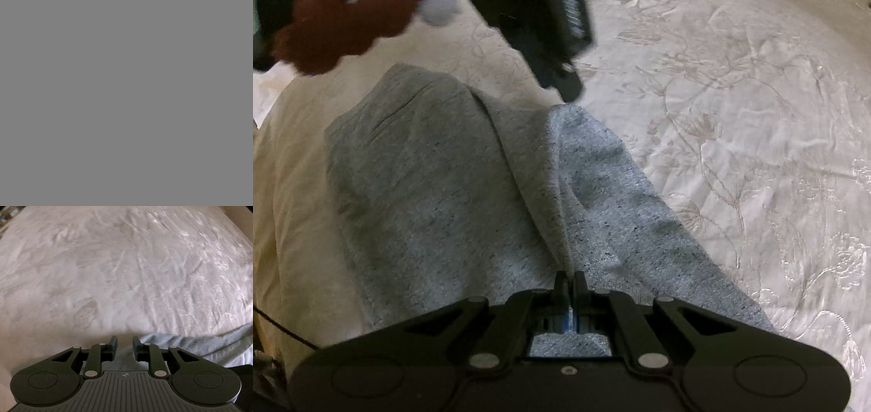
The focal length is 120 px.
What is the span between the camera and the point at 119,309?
0.711ft

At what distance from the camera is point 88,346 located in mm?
194

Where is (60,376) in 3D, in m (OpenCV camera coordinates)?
(-0.039, 0.037, 0.052)

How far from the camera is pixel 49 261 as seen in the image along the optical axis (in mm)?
234

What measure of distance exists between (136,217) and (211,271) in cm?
29.5

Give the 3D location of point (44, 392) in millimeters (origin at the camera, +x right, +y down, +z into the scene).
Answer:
(-43, 42, 38)

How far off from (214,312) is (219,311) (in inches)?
0.86

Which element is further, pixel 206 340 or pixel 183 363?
pixel 206 340

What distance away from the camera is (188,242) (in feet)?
0.911

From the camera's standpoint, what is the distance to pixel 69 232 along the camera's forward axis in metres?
0.261

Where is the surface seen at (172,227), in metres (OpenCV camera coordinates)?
(0.153, -0.286, 0.291)

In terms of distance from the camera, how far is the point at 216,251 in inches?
11.25

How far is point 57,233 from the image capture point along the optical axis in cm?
26.1

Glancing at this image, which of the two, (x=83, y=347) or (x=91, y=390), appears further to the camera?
(x=83, y=347)

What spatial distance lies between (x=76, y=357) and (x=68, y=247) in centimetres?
29.4

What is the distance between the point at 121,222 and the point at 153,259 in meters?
0.176

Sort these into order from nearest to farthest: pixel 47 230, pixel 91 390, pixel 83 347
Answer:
pixel 91 390
pixel 83 347
pixel 47 230

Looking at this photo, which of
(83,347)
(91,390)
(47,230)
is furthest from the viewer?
(47,230)

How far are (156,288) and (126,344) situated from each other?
128 mm

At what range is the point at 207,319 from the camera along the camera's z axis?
0.225 m

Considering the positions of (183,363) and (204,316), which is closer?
(183,363)

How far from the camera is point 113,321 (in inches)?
8.28

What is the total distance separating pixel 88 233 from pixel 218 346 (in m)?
0.451
